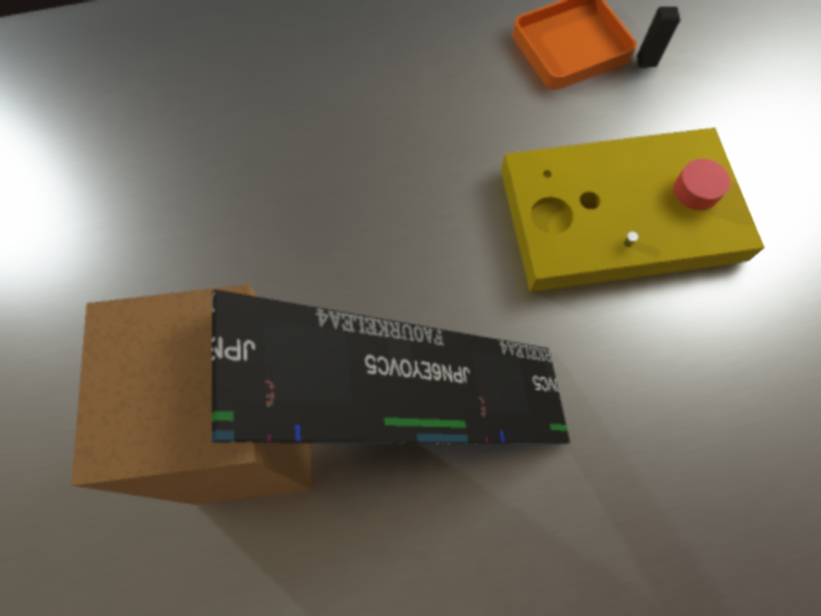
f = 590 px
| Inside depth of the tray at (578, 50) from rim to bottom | 1.2 centimetres |
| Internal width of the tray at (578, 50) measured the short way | 6.9 centimetres |
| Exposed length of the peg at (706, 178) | 1.6 centimetres |
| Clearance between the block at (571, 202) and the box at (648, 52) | 8.1 centimetres |
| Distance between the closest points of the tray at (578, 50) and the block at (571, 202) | 7.1 centimetres |
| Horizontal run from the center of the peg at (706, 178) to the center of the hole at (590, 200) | 7.9 centimetres |
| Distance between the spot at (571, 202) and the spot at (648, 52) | 16.5 centimetres |
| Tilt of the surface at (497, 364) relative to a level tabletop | 41 degrees |
